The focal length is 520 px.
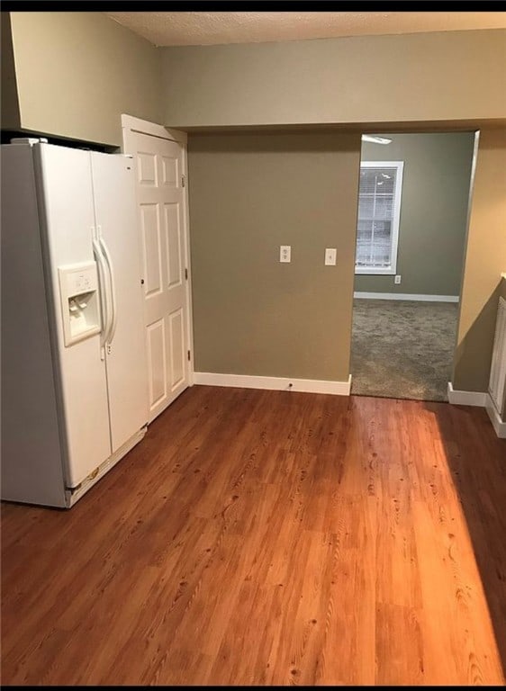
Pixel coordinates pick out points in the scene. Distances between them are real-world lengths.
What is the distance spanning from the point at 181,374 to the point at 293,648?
2.66 meters

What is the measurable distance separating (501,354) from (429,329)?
2727 millimetres

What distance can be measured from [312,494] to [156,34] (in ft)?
9.43

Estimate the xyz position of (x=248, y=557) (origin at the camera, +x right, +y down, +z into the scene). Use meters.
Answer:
(-0.02, 0.95, 2.33)

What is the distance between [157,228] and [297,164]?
1178 mm

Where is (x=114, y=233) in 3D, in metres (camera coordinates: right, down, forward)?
(-0.77, -0.63, 2.91)

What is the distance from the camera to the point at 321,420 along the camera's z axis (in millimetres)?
3775

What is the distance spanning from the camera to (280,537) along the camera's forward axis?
2.46m

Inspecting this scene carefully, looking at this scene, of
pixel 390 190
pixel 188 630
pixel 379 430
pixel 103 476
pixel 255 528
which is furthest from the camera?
pixel 390 190

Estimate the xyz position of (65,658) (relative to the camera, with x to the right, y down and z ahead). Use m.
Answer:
(-0.65, 1.08, 1.79)

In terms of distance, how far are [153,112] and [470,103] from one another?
2.01 m

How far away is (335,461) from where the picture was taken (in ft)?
10.5

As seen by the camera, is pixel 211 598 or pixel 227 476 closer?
pixel 211 598

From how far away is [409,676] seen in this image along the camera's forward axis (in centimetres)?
173

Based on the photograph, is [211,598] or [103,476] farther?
[103,476]

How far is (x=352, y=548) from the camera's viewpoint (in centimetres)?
239

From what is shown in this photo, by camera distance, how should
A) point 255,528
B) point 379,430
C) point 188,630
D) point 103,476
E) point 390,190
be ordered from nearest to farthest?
point 188,630, point 255,528, point 103,476, point 379,430, point 390,190

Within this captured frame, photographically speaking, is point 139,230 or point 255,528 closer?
point 255,528

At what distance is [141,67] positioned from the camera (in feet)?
10.7

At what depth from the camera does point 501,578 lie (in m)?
2.20

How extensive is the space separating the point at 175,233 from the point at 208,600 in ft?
8.76

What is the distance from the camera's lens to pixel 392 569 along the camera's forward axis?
2244mm

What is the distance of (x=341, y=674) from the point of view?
174 cm
